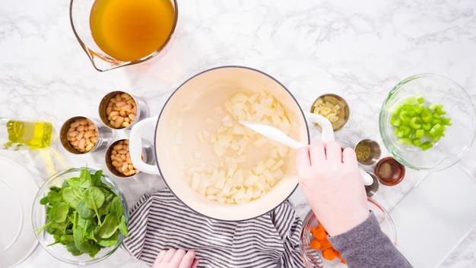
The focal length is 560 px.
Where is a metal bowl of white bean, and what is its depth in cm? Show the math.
Position in the image: (84, 135)
Opposite edges: (59, 134), (112, 136)
Size in the image = √((112 - 59)² + (136 - 134)²) = 53 px
True size ≈ 9.2 cm
Depth = focal length × true size / size in the image = 560 × 9.2 / 53 = 97.2 cm
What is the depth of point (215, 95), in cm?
95.2
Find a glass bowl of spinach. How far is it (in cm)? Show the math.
Position in the image: (80, 216)
Opposite edges: (55, 173), (104, 258)
Size in the image = √((104 - 55)² + (258 - 173)²) = 98 px
True size ≈ 16.2 cm
Depth = focal length × true size / size in the image = 560 × 16.2 / 98 = 92.6 cm
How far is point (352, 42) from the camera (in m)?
1.010
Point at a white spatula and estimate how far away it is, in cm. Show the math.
Position in the image: (294, 143)
Opposite edges: (239, 120), (370, 177)
Size in the image = √((370 - 239)² + (177 - 120)²) = 143 px
True size ≈ 21.7 cm
Depth = focal length × true size / size in the image = 560 × 21.7 / 143 = 85.0 cm
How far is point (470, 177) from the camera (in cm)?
101.3
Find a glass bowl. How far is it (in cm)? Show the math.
Position in the image: (50, 239)
Opposite edges: (61, 171), (80, 264)
Size in the image = √((80 - 61)² + (264 - 171)²) = 95 px
True size ≈ 16.8 cm
Depth = focal length × true size / size in the image = 560 × 16.8 / 95 = 99.0 cm
